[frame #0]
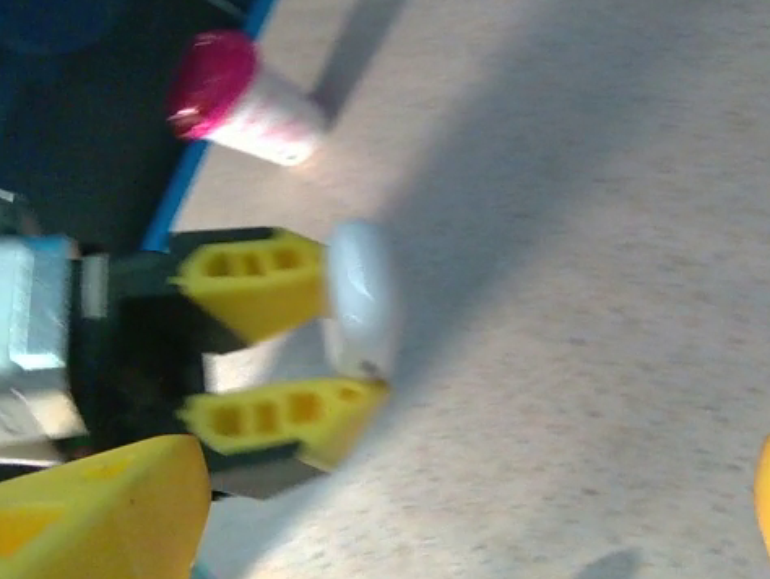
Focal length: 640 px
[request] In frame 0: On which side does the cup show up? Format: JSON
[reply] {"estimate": "left"}
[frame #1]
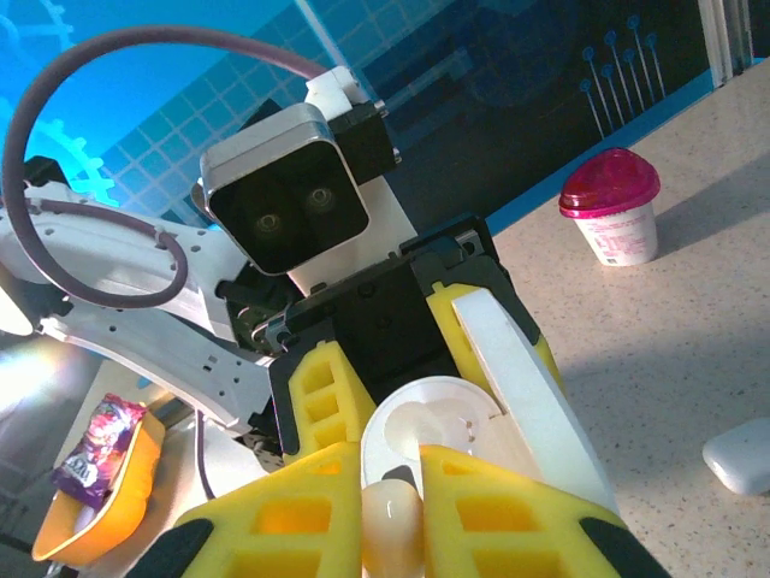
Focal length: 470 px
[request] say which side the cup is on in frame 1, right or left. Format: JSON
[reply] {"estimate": "right"}
